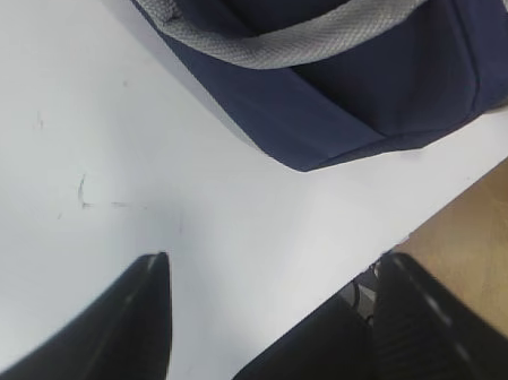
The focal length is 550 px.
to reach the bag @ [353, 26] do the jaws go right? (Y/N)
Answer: Y
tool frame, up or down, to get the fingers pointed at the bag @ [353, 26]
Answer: up
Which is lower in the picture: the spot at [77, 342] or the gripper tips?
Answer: the spot at [77, 342]
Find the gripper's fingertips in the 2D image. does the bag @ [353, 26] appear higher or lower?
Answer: higher
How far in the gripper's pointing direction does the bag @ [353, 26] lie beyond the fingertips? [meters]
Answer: approximately 0.096 meters
